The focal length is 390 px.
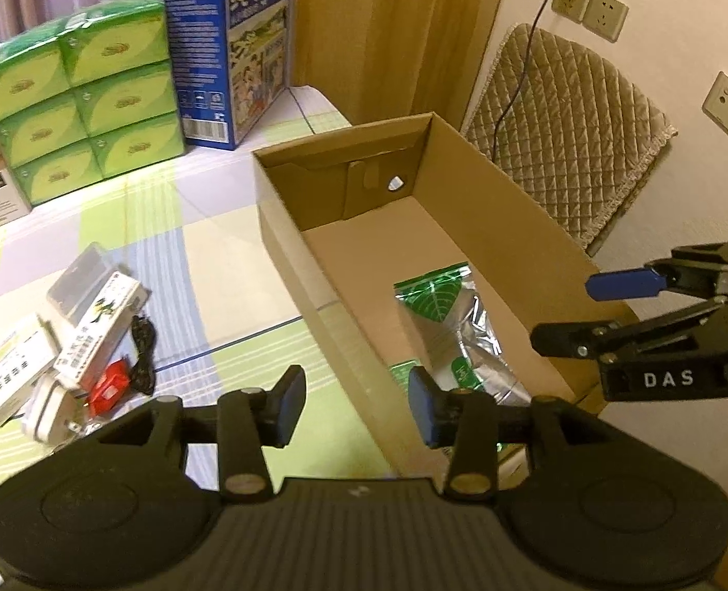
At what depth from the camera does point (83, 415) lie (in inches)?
11.06

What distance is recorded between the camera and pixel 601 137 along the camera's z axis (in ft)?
1.93

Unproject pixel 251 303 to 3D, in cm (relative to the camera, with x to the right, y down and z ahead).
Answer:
(-11.7, 0.8, 39.1)

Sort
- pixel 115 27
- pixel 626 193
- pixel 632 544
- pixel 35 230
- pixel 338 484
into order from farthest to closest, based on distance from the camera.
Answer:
pixel 626 193
pixel 35 230
pixel 115 27
pixel 338 484
pixel 632 544

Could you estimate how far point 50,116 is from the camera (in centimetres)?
33.0

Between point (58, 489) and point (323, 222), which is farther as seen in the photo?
point (323, 222)

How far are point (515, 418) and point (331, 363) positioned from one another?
0.878ft

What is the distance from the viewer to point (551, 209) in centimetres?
74.2

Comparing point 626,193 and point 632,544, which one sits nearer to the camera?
point 632,544

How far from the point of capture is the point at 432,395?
11.0 cm

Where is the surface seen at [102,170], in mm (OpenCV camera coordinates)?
(-378, -178, 442)

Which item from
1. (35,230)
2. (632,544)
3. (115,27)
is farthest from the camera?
(35,230)

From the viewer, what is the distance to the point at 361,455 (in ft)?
1.05

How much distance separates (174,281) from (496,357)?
346mm

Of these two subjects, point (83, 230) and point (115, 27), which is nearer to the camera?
point (115, 27)

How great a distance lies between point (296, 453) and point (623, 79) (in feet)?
2.55

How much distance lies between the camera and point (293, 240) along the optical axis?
29.3 centimetres

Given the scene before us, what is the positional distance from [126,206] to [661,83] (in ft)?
3.00

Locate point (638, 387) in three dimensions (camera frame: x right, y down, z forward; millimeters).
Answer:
(108, 37, 120)

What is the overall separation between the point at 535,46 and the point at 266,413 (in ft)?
2.80

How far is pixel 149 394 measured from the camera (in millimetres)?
320

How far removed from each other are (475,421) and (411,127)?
379 mm

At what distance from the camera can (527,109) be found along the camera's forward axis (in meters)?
0.71
